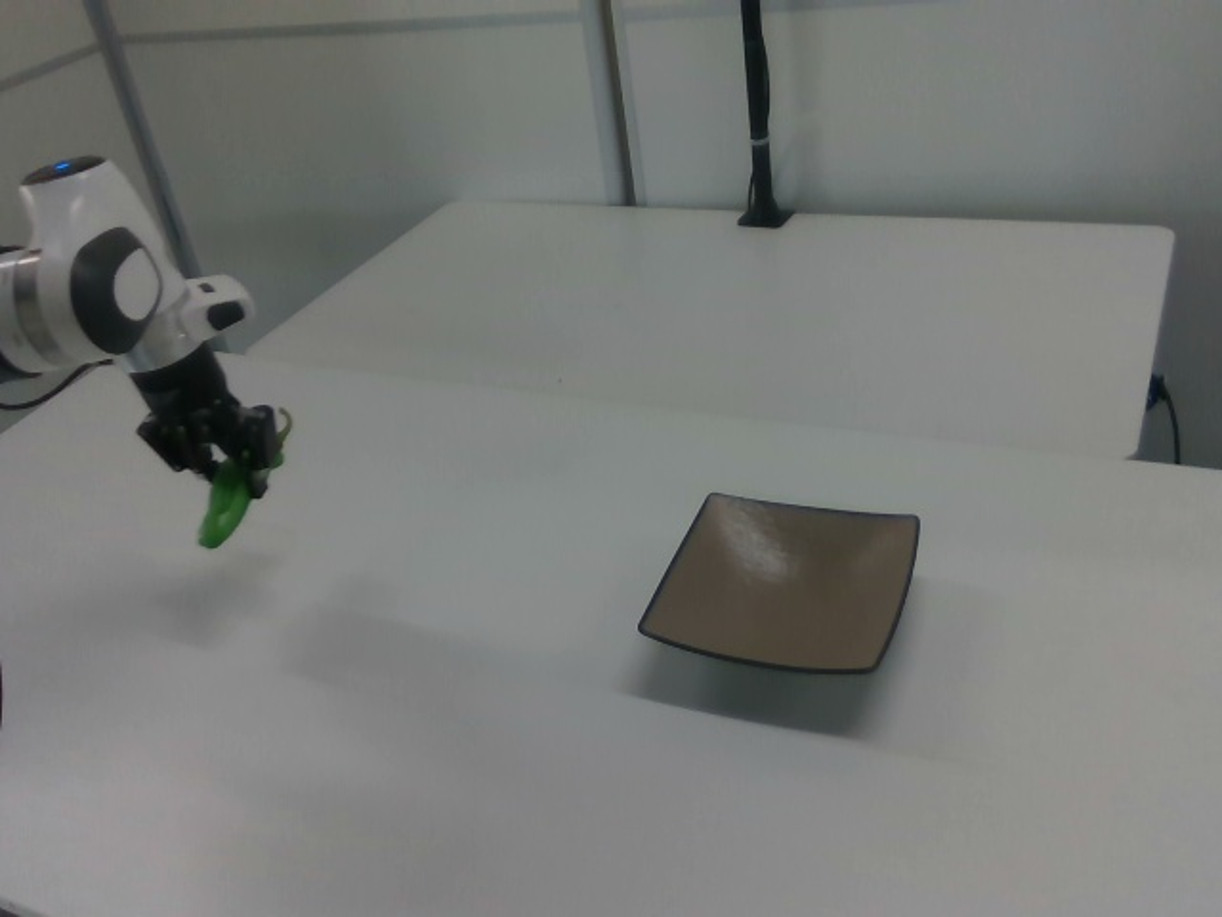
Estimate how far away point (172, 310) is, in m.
1.01
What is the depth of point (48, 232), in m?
0.90
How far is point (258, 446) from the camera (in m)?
1.10
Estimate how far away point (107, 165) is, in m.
0.95
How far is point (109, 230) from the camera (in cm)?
92.9
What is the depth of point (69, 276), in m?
0.88
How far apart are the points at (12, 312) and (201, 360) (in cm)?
19.1
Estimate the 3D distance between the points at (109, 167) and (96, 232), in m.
0.07
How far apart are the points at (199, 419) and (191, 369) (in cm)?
6.6
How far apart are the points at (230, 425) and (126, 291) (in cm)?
21.0
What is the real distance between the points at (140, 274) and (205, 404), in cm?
16.7
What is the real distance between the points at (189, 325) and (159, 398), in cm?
7.7
